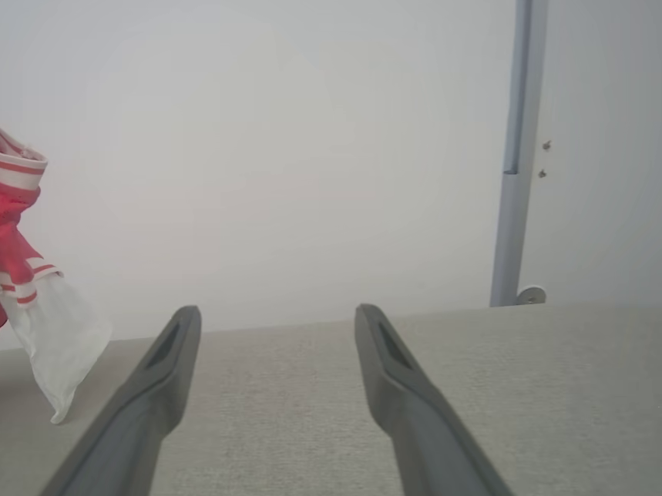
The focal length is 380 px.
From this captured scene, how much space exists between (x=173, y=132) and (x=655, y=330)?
0.55 metres

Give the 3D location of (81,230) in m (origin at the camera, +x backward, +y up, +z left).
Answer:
(-0.500, 0.025, 0.360)

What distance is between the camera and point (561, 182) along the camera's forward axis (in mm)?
590

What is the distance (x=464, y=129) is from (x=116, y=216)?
1.604 ft

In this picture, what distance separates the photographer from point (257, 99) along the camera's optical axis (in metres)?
0.48

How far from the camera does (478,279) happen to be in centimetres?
61.8

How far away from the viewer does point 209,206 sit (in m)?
0.52

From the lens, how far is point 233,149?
493 millimetres

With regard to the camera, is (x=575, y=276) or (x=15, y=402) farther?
(x=575, y=276)

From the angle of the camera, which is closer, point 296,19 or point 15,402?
point 15,402

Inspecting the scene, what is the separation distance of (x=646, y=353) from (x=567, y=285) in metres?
0.34

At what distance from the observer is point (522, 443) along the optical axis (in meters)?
0.26

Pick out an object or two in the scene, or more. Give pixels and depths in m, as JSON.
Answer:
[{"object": "pale wall", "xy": [277, 129], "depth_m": 0.493}]

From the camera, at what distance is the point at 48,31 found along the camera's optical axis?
1.341 feet

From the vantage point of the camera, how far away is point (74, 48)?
42.0cm

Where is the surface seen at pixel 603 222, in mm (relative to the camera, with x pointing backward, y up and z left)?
(-623, 38, -399)

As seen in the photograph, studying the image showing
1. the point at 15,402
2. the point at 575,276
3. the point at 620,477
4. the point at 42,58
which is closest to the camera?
the point at 620,477

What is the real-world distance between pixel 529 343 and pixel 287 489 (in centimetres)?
24.1
